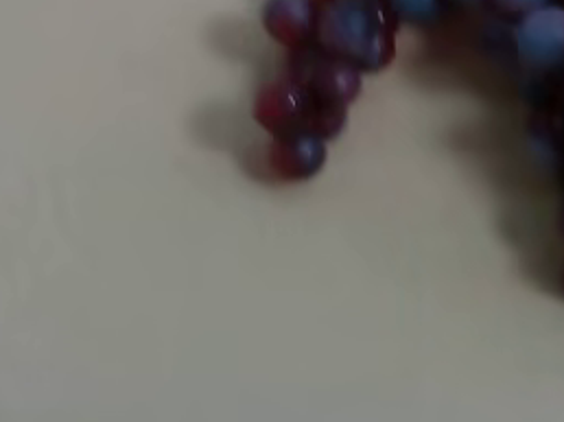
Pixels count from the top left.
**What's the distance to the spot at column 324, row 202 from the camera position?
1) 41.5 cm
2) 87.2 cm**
1) 41.5 cm

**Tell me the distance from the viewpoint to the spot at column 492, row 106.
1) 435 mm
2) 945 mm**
1) 435 mm

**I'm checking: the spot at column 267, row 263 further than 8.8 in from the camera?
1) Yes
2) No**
1) Yes

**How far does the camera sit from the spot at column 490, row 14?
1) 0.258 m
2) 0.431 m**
2) 0.431 m

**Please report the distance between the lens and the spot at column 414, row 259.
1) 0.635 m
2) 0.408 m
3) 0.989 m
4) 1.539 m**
2) 0.408 m

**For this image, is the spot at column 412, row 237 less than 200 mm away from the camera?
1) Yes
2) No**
2) No

